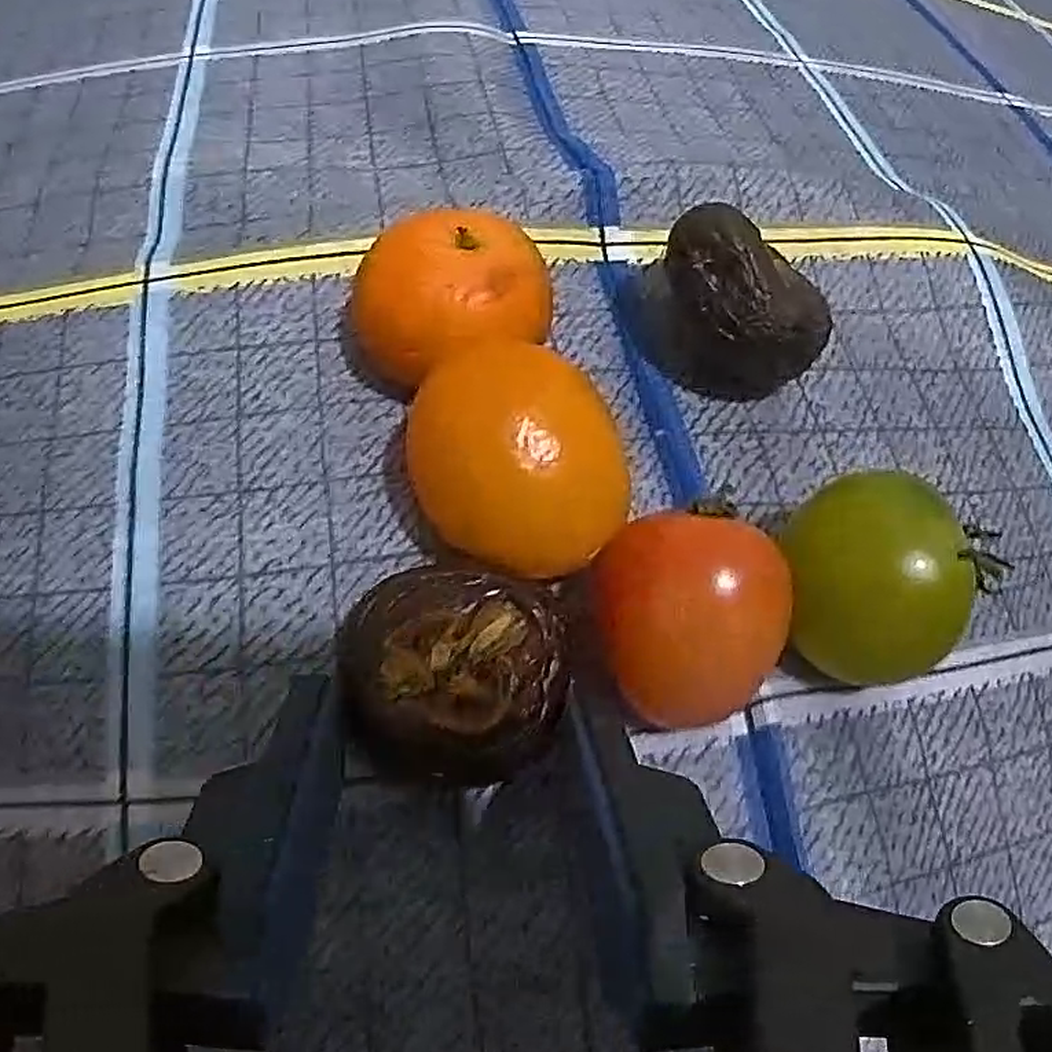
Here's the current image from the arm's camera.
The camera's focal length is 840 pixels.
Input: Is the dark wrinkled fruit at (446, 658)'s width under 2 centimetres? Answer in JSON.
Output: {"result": false}
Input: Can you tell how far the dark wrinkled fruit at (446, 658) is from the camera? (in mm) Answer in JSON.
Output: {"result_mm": 114}
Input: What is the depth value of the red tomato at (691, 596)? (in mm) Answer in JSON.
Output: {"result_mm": 113}
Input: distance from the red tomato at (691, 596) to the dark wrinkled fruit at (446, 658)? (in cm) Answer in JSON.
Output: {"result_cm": 3.5}
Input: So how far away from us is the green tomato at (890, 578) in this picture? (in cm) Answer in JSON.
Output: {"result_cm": 11.3}
